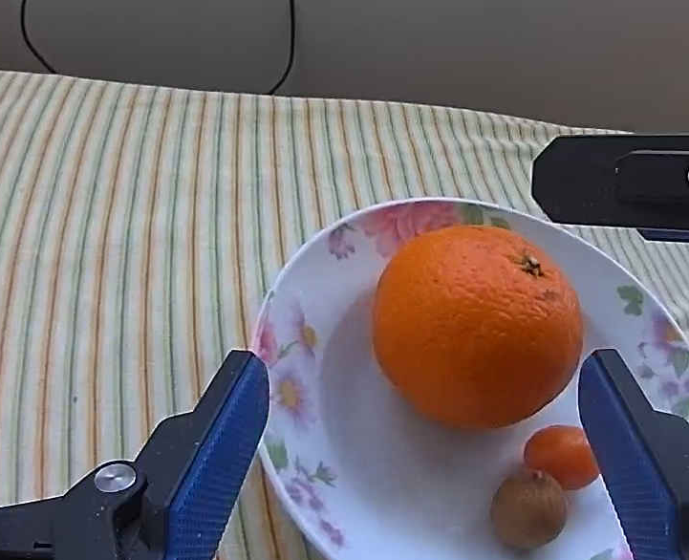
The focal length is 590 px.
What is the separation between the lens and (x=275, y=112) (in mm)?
306

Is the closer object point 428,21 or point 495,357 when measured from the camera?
point 495,357

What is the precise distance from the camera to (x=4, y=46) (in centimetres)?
43.3

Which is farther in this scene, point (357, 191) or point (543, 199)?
point (357, 191)

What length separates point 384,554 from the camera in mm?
156

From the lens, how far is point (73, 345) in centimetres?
20.1

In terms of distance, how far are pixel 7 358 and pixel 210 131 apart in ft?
0.50

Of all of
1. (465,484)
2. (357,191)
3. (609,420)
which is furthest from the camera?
(357,191)

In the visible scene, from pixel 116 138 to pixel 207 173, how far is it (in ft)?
0.17

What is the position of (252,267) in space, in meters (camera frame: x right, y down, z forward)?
(-0.038, -0.005, 0.242)

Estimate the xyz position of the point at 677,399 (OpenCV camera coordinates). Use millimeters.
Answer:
(131, 52, 207)

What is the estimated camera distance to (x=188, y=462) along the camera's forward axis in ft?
0.29

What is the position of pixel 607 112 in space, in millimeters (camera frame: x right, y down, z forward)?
(294, -185, 593)

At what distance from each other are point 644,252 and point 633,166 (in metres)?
0.24

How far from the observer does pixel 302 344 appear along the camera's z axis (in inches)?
7.68

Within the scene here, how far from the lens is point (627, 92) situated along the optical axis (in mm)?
572

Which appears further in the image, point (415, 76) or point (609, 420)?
point (415, 76)

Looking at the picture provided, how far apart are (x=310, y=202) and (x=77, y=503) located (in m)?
0.21

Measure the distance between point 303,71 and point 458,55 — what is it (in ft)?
0.49

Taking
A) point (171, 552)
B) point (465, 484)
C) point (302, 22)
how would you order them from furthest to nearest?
point (302, 22) → point (465, 484) → point (171, 552)

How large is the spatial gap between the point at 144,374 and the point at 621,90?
57.7 cm

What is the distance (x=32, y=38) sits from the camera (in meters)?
0.43

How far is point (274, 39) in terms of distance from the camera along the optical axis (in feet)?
1.60
